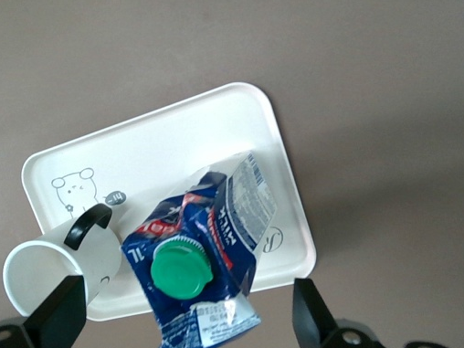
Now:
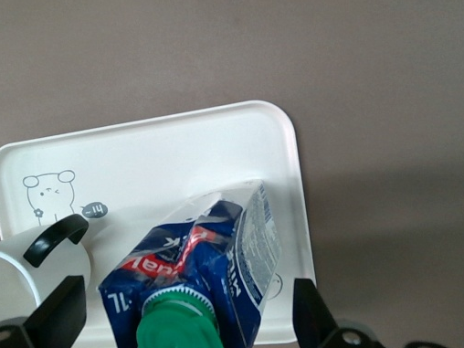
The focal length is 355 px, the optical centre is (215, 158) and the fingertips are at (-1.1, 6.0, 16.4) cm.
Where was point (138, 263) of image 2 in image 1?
[148, 227]
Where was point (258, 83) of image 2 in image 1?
[234, 67]
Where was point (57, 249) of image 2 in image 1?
[89, 234]
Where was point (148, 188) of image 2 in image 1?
[156, 172]
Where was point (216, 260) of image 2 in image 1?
[199, 214]
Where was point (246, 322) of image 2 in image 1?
[241, 264]
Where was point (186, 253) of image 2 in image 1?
[181, 214]
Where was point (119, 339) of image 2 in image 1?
[141, 280]
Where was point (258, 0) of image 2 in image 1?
out of view
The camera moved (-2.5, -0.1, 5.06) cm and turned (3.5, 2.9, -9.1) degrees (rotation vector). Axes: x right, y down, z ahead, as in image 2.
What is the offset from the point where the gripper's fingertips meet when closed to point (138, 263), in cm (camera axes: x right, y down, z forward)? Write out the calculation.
Match in image 1: (148, 227)
Lens distortion: small
Corrected for the turn = (148, 227) rotated by (-3.5, -2.9, 9.1) degrees = (116, 237)
Disparity in y = 237 − 263 = -26 px
Pixels from centre = 237 − 158 = 79 px
Depth = (focal length × move down − pixels from centre × move ahead) ÷ disparity = (355 × (-0.1) − 79 × 5.06) ÷ (-26) = (-35.5 − 399.74) ÷ (-26) = -435.24 ÷ (-26) = 16.7 cm
Right of the camera = (x − centre x) × depth ÷ focal length = (138 − 215) × 16.7 ÷ 355 = -3.6 cm
Down from the camera = (y − centre y) × depth ÷ focal length = (263 − 158) × 16.7 ÷ 355 = 4.9 cm
From the fingertips = (right, down, depth) − fingertips = (-3.6, 4.9, 16.7) − (-1.1, 6.0, 16.4) = (-2.5, -1.1, 0.3) cm
Between the fingers? maybe
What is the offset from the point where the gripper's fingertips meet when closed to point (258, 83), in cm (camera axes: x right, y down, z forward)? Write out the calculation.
Match in image 1: (234, 67)
Lens distortion: small
Corrected for the turn = (234, 67) rotated by (-3.5, -2.9, 9.1) degrees = (228, 93)
Disparity in x = 228 − 258 = -30 px
Pixels from centre = 228 − 215 = 13 px
Depth = (focal length × move right − pixels from centre × move ahead) ÷ disparity = (355 × (-2.5) − 13 × 5.06) ÷ (-30) = (-887.5 − 65.78) ÷ (-30) = -953.28 ÷ (-30) = 31.8 cm
Right of the camera = (x − centre x) × depth ÷ focal length = (258 − 215) × 31.8 ÷ 355 = 3.9 cm
Down from the camera = (y − centre y) × depth ÷ focal length = (83 − 158) × 31.8 ÷ 355 = -6.7 cm
From the fingertips = (right, down, depth) − fingertips = (3.9, -6.7, 31.8) − (-1.1, 6.0, 16.4) = (5.0, -12.7, 15.4) cm
Between the fingers? no
